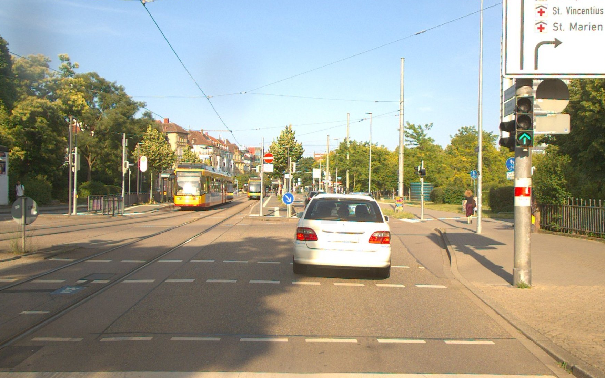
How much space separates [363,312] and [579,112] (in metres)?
36.4

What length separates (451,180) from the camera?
72.3 meters

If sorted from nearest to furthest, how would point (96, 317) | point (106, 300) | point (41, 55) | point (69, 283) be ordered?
1. point (96, 317)
2. point (106, 300)
3. point (69, 283)
4. point (41, 55)

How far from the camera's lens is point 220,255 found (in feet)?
42.1

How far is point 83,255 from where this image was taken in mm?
12594

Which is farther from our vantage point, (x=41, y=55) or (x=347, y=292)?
(x=41, y=55)

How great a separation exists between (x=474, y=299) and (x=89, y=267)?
7132 mm

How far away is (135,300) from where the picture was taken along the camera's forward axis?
7.67 metres

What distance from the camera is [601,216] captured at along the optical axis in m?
16.6

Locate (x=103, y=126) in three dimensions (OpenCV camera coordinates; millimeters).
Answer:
(-21711, -6539, 61263)

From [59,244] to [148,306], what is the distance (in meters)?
8.52

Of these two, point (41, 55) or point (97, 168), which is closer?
point (41, 55)

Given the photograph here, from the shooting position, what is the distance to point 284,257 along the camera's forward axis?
42.2 ft

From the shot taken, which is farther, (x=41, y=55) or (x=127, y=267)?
(x=41, y=55)

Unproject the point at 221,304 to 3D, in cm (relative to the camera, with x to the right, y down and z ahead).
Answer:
(-107, 145, 736)

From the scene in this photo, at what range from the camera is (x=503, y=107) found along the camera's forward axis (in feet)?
30.5

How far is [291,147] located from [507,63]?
124 ft

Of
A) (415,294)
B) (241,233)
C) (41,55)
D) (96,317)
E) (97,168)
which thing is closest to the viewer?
(96,317)

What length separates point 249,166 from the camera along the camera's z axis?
33.4 metres

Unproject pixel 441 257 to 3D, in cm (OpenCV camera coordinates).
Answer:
(353, 165, 1404)

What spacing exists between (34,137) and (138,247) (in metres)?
37.0

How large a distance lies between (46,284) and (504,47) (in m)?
8.34

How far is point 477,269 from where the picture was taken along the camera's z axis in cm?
1145
